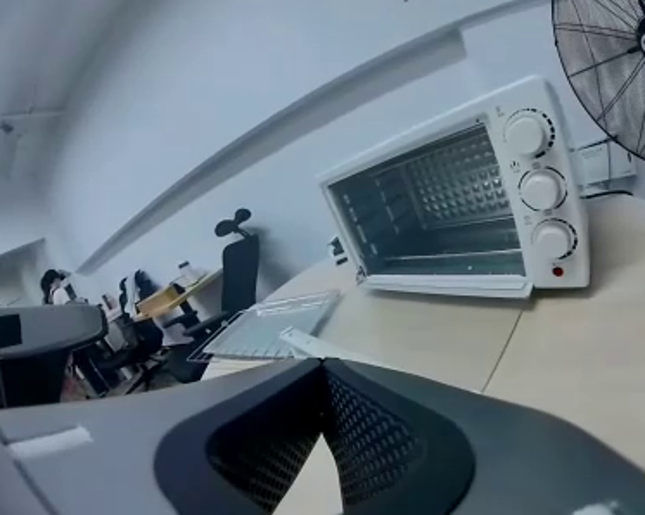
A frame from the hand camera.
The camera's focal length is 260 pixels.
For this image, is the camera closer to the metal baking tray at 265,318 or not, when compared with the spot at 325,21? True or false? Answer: True.
